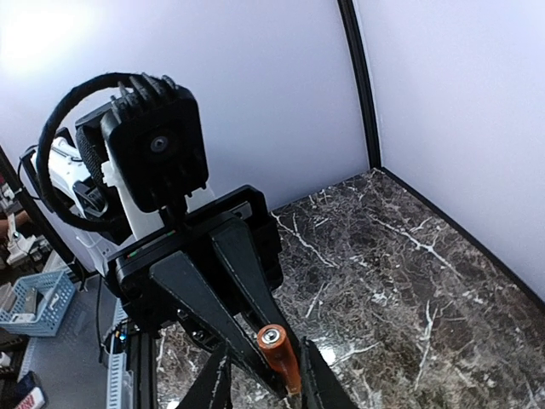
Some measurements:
Distance and direction, both horizontal and vertical, from the gripper's aim to the orange battery?

Right by 0.003 meters and up by 0.008 meters.

